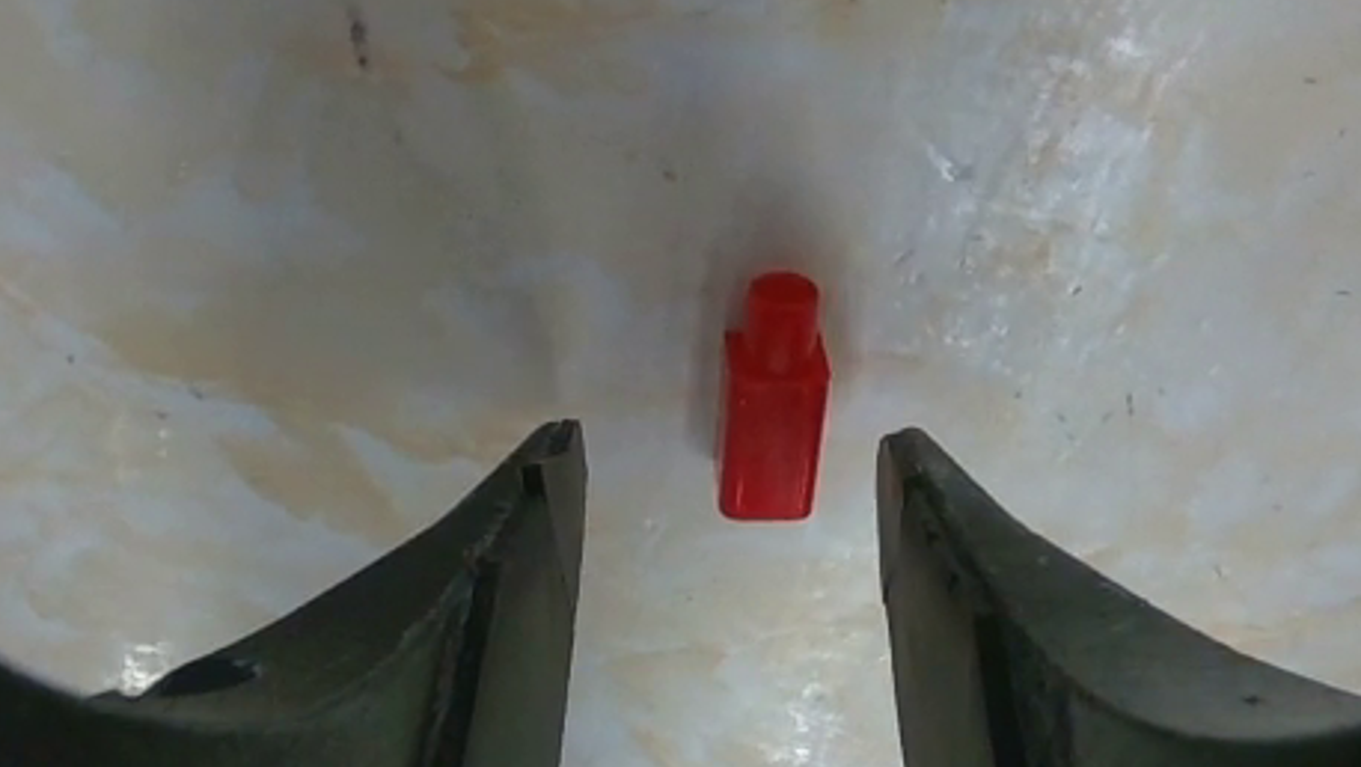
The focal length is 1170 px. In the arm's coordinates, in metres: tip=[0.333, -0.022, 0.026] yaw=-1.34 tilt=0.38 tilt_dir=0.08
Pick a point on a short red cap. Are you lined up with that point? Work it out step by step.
Short red cap: at (777, 361)
Going straight down, the gripper lands at: (735, 451)
Offset right in the image ≈ 0.005 m
Offset up in the image ≈ 0.013 m
Image right, in the arm's axes = (cos(yaw), sin(yaw)) = (cos(-1.34), sin(-1.34)) = (0.229, -0.973)
Image up, in the arm's axes = (-sin(yaw), cos(yaw)) = (0.973, 0.229)
Move = offset right × image right + offset up × image up = 0.005 × (0.229, -0.973) + 0.013 × (0.973, 0.229) = (0.014, -0.002) m
Goal = tip + move = (0.333, -0.022) + (0.014, -0.002) = (0.347, -0.024) m
Distance to move = √(0.014² + (-0.002)²) = 0.014 m
Lined up (within 0.02 m)? 0.014 < 0.02, so yes
